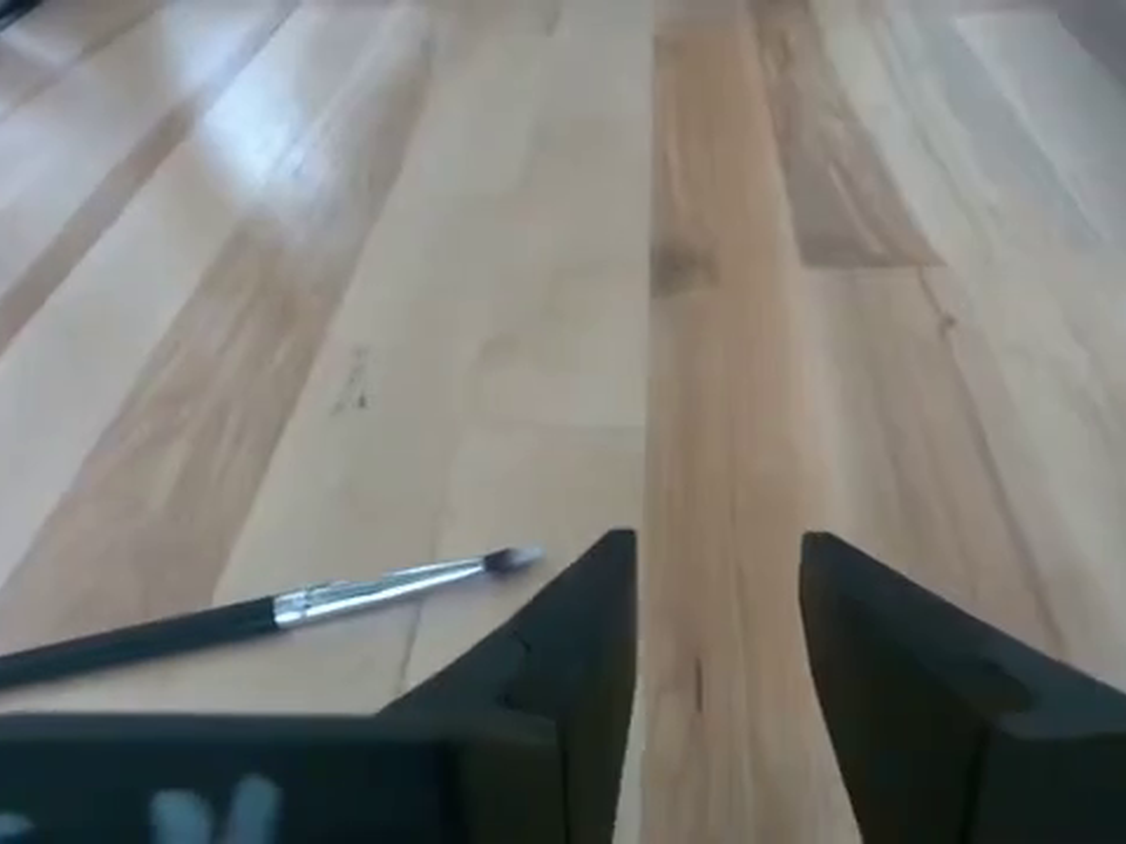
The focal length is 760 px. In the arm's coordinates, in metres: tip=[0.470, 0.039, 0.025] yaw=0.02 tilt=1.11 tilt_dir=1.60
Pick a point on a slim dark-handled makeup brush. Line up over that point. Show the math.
Slim dark-handled makeup brush: pixel (261, 617)
Where the gripper would land: (707, 676)
Error right in the picture ≈ -0.087 m
Error up in the picture ≈ 0.013 m
Picture right, in the arm's axes = (cos(yaw), sin(yaw)) = (cos(0.02), sin(0.02)) = (1.000, 0.020)
Picture up, in the arm's axes = (-sin(yaw), cos(yaw)) = (-0.020, 1.000)
Move = error right * picture right + error up * picture up = -0.087 * (1.000, 0.020) + 0.013 * (-0.020, 1.000) = (-0.087, 0.011) m
New position = tip + move = (0.470, 0.039) + (-0.087, 0.011) = (0.383, 0.050) m
Length of the move = sqrt((-0.087)^2 + 0.011^2) = 0.088 m
Lined up already (within 0.02 m)? 0.088 >= 0.02, so no
